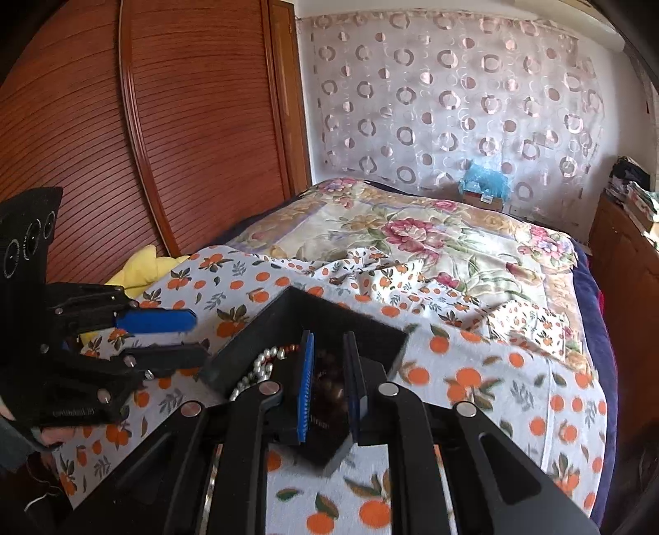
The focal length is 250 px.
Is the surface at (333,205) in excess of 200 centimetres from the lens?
No
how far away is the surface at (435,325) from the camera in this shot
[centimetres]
26.2 centimetres
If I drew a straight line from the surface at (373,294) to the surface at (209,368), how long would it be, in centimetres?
48.3 centimetres
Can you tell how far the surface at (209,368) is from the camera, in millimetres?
185 millimetres
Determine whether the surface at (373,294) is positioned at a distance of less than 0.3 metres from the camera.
No
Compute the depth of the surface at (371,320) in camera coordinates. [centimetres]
20.9 centimetres
